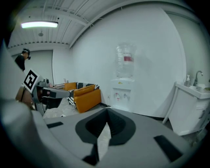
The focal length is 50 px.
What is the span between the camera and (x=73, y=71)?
7.634 ft

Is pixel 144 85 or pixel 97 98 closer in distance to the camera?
pixel 144 85

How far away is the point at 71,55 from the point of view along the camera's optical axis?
2.329 meters

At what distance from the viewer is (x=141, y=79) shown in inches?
28.68

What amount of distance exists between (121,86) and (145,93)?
53.1cm

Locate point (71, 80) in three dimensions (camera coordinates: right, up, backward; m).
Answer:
(-1.931, 0.190, -2.422)

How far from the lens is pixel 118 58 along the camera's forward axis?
1.968ft

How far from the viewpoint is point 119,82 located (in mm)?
587

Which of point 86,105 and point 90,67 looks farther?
point 90,67

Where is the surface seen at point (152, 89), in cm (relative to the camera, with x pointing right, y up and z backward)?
(75.7, -10.6, -64.2)

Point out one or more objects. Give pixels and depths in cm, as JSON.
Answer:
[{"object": "white wall", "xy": [149, 85], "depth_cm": 66.3}]

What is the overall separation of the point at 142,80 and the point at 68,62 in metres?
3.332

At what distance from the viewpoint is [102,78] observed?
1.234 m

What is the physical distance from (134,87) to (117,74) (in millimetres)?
283

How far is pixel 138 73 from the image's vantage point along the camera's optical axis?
0.738 metres

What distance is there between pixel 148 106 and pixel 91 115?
1074mm

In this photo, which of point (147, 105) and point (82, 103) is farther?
point (82, 103)

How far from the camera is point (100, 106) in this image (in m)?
1.423
